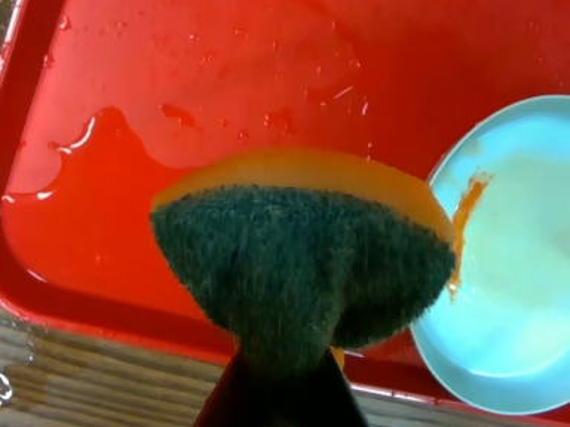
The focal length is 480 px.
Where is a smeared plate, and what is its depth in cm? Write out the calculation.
Position in the image: (552, 254)
Opposite edges: (524, 414), (565, 96)
Span in pixels = √((565 - 524)² + (414 - 96)²) = 321 px
Real span ≈ 18.7 cm
Depth = focal length · real span / span in pixels = 480 · 18.7 / 321 = 28.0 cm
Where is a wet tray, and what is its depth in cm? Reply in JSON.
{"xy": [254, 48], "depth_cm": 23.5}
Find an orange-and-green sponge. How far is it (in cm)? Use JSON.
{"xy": [300, 261], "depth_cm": 7.4}
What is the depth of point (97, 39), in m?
0.216
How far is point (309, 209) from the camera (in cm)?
7.5
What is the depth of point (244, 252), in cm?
7.5
